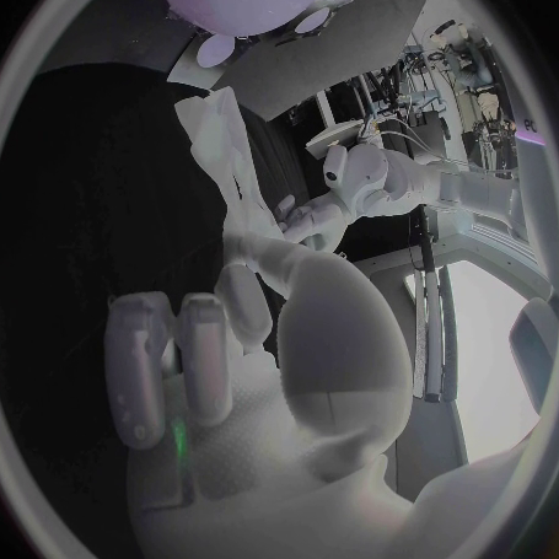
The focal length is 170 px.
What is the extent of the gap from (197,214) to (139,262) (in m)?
0.292

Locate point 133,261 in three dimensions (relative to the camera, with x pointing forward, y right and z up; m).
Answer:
(0.365, -0.425, 0.043)

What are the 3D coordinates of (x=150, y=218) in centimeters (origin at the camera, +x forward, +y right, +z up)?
(42.0, -41.6, 16.1)

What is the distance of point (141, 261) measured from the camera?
0.390m

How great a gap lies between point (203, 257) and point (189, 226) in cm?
11.3

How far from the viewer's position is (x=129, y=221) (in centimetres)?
35.5

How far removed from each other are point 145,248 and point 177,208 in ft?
0.595

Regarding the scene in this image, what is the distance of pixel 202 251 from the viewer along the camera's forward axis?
616 millimetres

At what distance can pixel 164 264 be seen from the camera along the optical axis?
460 mm

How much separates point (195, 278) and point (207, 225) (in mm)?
196

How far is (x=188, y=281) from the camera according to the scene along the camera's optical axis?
0.544 meters

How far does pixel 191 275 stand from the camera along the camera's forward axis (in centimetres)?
55.6

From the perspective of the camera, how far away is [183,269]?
0.530 meters

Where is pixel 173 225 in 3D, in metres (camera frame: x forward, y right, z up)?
(0.503, -0.375, 0.156)

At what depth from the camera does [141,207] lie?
15.37 inches

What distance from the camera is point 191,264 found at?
56.1 centimetres
